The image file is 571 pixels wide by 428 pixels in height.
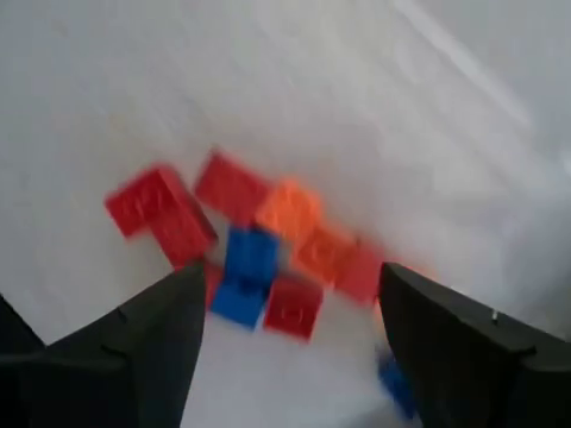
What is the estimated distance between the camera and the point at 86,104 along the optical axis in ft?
0.88

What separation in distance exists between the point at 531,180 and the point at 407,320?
0.18m

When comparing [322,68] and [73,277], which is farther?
[73,277]

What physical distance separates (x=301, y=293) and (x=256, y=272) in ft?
0.10

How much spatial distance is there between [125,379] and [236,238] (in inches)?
7.50

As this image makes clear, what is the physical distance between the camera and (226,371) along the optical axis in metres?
0.28

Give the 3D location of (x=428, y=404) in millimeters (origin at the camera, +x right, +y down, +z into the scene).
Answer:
(32, 42, 87)

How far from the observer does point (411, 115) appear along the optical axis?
23.3 centimetres

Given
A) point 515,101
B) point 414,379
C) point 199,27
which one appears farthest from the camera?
point 199,27

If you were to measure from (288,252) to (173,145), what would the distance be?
108mm

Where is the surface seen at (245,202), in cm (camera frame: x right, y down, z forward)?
(-2.5, -0.7, 23.7)

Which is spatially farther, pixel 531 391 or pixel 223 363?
pixel 223 363

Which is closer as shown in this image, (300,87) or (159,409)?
(159,409)

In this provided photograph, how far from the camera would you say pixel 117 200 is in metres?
0.25

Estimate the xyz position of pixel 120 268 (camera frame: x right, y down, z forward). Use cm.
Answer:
(-12.5, 4.1, 28.5)

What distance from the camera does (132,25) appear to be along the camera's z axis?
252 mm

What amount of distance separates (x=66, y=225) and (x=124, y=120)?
96 millimetres

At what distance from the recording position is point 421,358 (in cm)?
8.9

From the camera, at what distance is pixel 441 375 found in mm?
81

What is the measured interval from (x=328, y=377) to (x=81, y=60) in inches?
11.14

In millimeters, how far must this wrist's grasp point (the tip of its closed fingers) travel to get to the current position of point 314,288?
139

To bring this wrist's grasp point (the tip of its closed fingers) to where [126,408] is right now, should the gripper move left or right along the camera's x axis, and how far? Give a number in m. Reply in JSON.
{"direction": "left", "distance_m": 0.025}

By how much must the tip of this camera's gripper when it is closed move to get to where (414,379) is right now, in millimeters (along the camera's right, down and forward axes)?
(27, 21, -16)

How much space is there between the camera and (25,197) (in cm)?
28.9

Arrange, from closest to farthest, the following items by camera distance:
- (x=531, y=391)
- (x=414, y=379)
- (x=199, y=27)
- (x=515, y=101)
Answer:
(x=531, y=391)
(x=414, y=379)
(x=515, y=101)
(x=199, y=27)

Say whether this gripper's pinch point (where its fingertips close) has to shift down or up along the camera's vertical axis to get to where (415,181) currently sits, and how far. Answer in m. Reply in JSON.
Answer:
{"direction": "up", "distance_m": 0.038}

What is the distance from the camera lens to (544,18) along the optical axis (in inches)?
8.43
